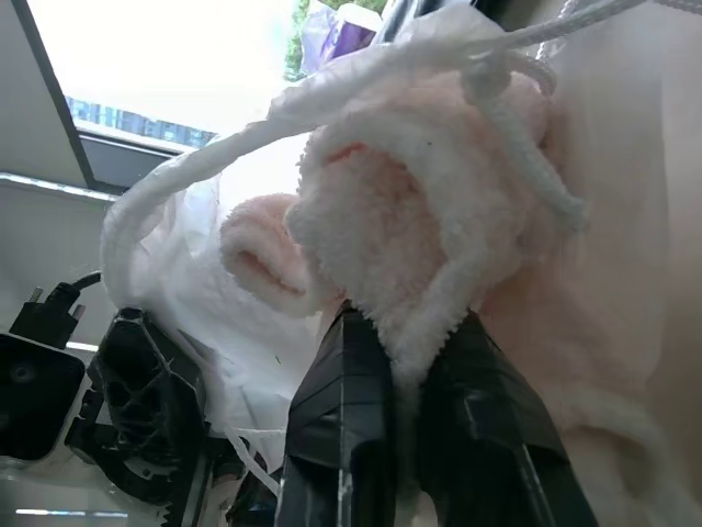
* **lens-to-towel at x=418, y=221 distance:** 7.0 centimeters
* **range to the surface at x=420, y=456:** 6.3 centimeters
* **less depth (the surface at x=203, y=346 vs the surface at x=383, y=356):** The surface at x=383, y=356
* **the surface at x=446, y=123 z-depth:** 6.8 centimeters
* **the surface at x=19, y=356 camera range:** 16.4 centimeters
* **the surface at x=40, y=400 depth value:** 16.5 centimeters
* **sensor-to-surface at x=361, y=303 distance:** 6.9 centimeters
